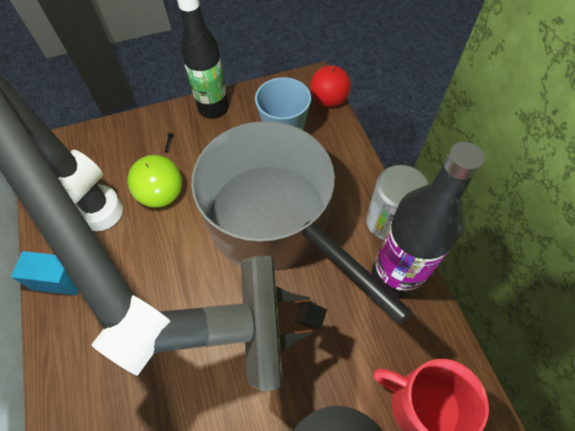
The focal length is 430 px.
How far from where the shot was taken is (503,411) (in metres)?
0.557

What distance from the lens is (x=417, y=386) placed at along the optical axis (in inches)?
22.41

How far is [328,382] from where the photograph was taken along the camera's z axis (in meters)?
0.577

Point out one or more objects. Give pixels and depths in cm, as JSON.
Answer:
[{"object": "mug", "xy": [437, 398], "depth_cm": 56.2}, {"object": "bottle", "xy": [202, 62], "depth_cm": 68.5}, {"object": "block", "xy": [43, 274], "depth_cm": 59.7}, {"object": "cup", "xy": [283, 101], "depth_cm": 75.7}]

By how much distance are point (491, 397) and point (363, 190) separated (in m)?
0.352

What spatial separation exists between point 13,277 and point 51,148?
192mm

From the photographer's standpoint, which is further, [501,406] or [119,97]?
[119,97]

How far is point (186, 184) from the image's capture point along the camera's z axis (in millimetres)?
732

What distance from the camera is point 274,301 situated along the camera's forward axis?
0.478 meters

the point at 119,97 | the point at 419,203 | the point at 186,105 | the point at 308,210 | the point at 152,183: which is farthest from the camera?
the point at 119,97

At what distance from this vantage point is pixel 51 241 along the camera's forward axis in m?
0.421

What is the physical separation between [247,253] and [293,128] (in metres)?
0.199

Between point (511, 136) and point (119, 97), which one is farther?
point (119, 97)

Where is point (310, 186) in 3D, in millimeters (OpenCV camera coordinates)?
(39, -49, 722)

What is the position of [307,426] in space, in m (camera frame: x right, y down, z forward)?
(0.016, 0.164, 0.332)

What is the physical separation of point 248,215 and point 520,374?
94.0cm

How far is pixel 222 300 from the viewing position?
63.4 cm

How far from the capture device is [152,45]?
2046 millimetres
